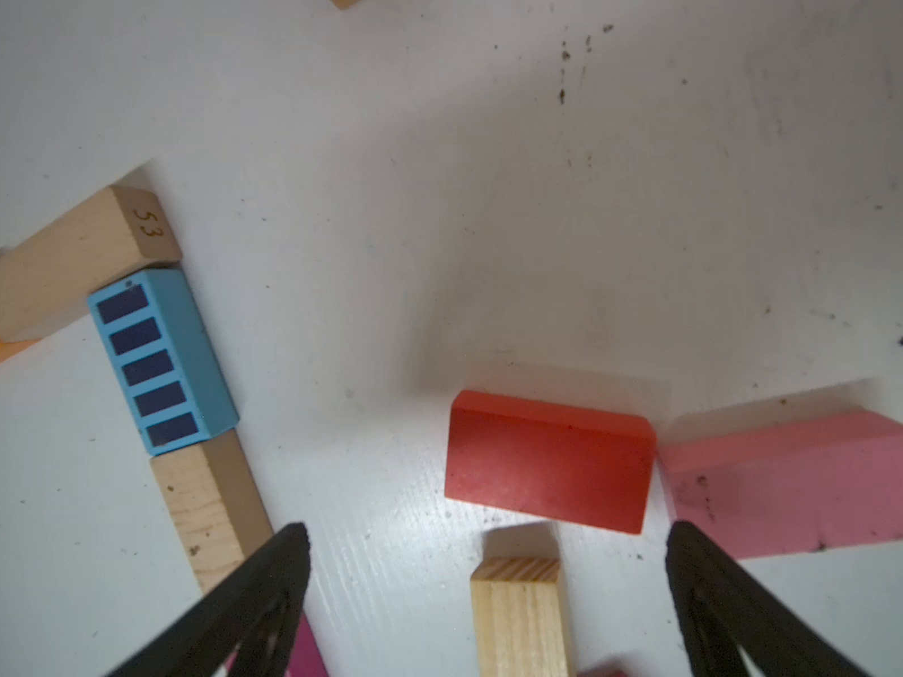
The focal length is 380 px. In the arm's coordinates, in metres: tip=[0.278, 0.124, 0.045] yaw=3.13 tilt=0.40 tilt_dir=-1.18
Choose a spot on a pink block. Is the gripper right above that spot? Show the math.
Pink block: at (794, 487)
Going straight down, the gripper lands at: (496, 495)
Error right in the picture ≈ 0.083 m
Error up in the picture ≈ 0.010 m
Picture right, in the arm's axes = (cos(yaw), sin(yaw)) = (cos(3.13), sin(3.13)) = (-1.000, 0.012)
Picture up, in the arm's axes = (-sin(yaw), cos(yaw)) = (-0.012, -1.000)
Move = error right × picture right + error up × picture up = 0.083 × (-1.000, 0.012) + 0.010 × (-0.012, -1.000) = (-0.083, -0.009) m
Goal = tip + move = (0.278, 0.124) + (-0.083, -0.009) = (0.195, 0.115) m
Distance to move = √((-0.083)² + (-0.009)²) = 0.083 m
Lined up (within 0.02 m)? 0.083 ≥ 0.02, so no
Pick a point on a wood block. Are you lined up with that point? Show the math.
Wood block: at (517, 577)
Going straight down, the gripper lands at: (496, 495)
Error right in the picture ≈ 0.006 m
Error up in the picture ≈ -0.032 m
Picture right, in the arm's axes = (cos(yaw), sin(yaw)) = (cos(3.13), sin(3.13)) = (-1.000, 0.012)
Picture up, in the arm's axes = (-sin(yaw), cos(yaw)) = (-0.012, -1.000)
Move = error right × picture right + error up × picture up = 0.006 × (-1.000, 0.012) + (-0.032) × (-0.012, -1.000) = (-0.006, 0.032) m
Goal = tip + move = (0.278, 0.124) + (-0.006, 0.032) = (0.272, 0.156) m
Distance to move = √((-0.006)² + 0.032²) = 0.033 m
Lined up (within 0.02 m)? 0.033 ≥ 0.02, so no
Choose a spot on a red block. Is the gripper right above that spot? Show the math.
Red block: at (549, 463)
Going straight down, the gripper lands at: (496, 495)
Error right in the picture ≈ 0.016 m
Error up in the picture ≈ 0.011 m
Picture right, in the arm's axes = (cos(yaw), sin(yaw)) = (cos(3.13), sin(3.13)) = (-1.000, 0.012)
Picture up, in the arm's axes = (-sin(yaw), cos(yaw)) = (-0.012, -1.000)
Move = error right × picture right + error up × picture up = 0.016 × (-1.000, 0.012) + 0.011 × (-0.012, -1.000) = (-0.016, -0.011) m
Goal = tip + move = (0.278, 0.124) + (-0.016, -0.011) = (0.262, 0.113) m
Distance to move = √((-0.016)² + (-0.011)²) = 0.019 m
Lined up (within 0.02 m)? 0.019 < 0.02, so yes
